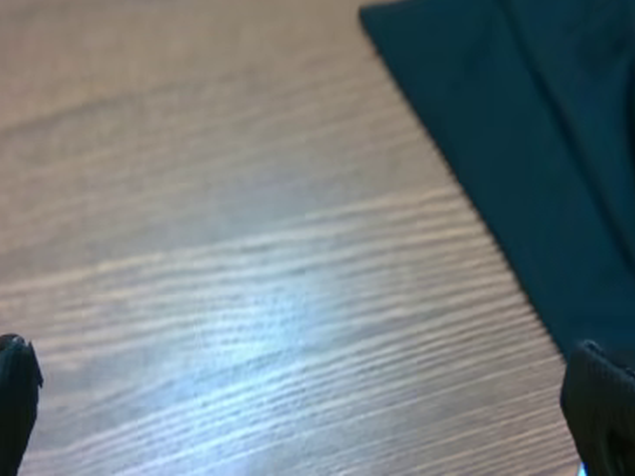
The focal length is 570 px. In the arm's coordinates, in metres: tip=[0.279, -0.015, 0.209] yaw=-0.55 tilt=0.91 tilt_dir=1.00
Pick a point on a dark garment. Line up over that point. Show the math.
Dark garment: pixel (581, 65)
Spot straight below the gripper: (292, 425)
Gap right in the image ≈ 0.184 m
Gap up in the image ≈ 0.210 m
Image right, in the arm's axes = (cos(yaw), sin(yaw)) = (cos(-0.55), sin(-0.55)) = (0.853, -0.523)
Image up, in the arm's axes = (-sin(yaw), cos(yaw)) = (0.523, 0.853)
Move = gap right × image right + gap up × image up = 0.184 × (0.853, -0.523) + 0.210 × (0.523, 0.853) = (0.267, 0.083) m
Goal = tip + move = (0.279, -0.015) + (0.267, 0.083) = (0.546, 0.068) m
Distance to move = √(0.267² + 0.083²) = 0.280 m
Lined up before moving (within 0.02 m)? 0.280 ≥ 0.02, so no
